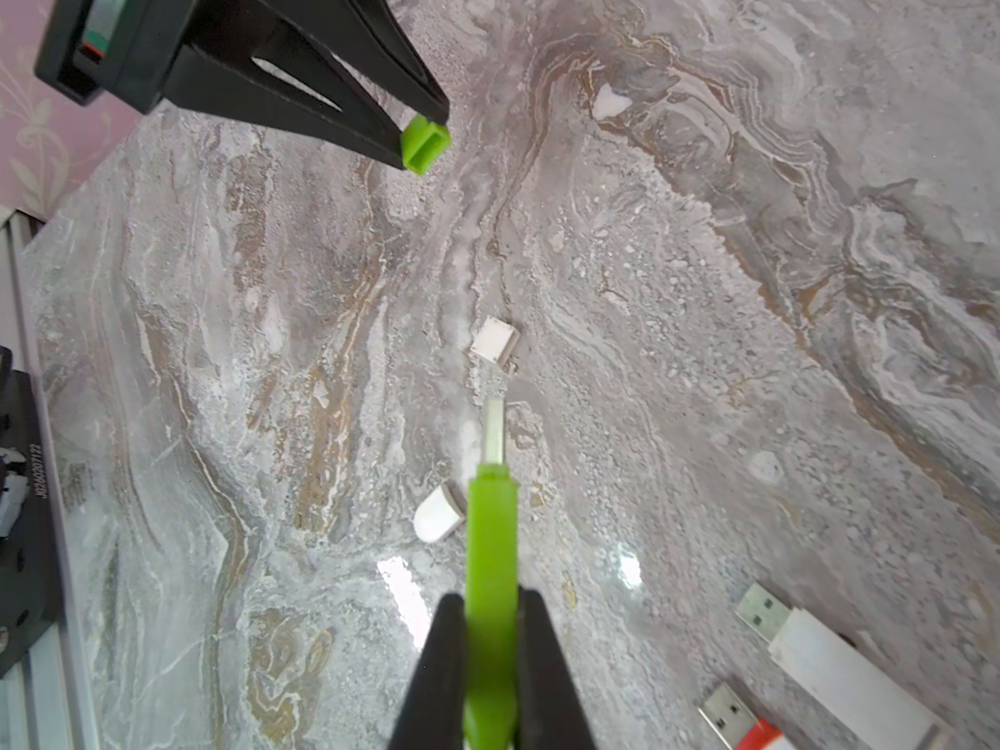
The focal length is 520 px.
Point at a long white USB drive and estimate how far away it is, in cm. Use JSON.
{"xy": [867, 701], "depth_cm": 14.6}
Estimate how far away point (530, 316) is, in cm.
24.2
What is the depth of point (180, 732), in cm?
23.9
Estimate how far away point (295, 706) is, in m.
0.221
